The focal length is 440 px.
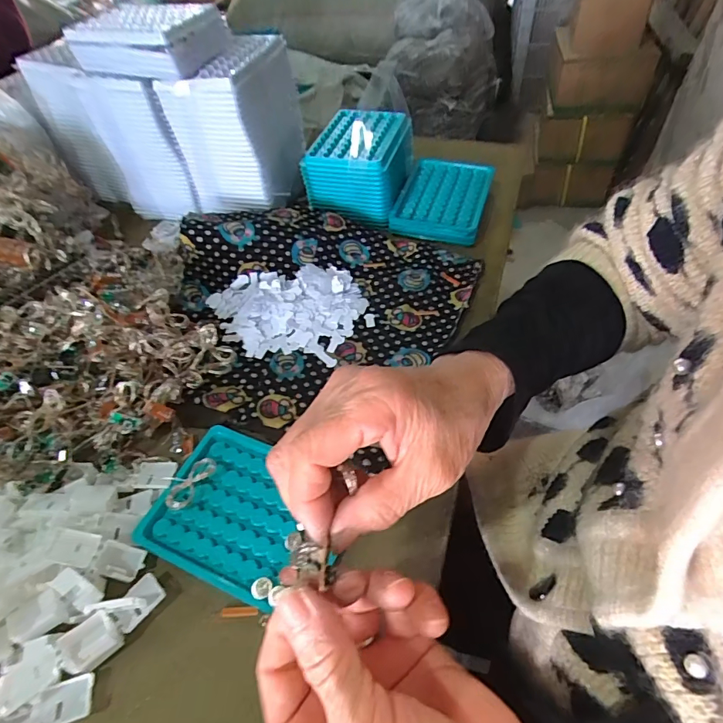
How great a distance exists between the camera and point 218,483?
1.041ft

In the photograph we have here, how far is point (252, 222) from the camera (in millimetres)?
439

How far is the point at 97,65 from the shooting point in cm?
41.6

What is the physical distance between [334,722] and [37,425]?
0.298 m

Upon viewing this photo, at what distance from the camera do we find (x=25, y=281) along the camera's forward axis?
0.440 meters

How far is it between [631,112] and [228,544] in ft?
6.882

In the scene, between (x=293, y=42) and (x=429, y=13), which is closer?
(x=429, y=13)

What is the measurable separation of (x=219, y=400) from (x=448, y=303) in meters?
0.223

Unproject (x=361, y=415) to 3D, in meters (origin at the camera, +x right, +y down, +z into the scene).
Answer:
(0.000, 0.022, 0.185)

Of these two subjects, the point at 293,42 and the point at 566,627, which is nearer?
the point at 566,627

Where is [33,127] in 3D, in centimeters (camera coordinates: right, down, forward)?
(-36.5, -26.1, 49.3)

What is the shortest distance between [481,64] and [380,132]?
4.959 ft

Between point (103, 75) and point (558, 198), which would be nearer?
point (103, 75)

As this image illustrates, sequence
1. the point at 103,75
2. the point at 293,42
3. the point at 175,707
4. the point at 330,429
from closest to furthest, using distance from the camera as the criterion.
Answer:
the point at 330,429 < the point at 175,707 < the point at 103,75 < the point at 293,42

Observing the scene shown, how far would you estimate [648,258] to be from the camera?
11.23 inches

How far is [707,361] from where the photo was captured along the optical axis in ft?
0.628

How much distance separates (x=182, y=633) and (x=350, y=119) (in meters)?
0.526

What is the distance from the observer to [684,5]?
168.5cm

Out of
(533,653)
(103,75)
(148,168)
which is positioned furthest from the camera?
(148,168)

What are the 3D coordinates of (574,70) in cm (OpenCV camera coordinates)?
(71.5, -97.7, 148.8)

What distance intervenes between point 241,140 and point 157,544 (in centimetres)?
37.2

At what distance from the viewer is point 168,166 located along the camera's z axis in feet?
1.573

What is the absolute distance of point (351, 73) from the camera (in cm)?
172.5
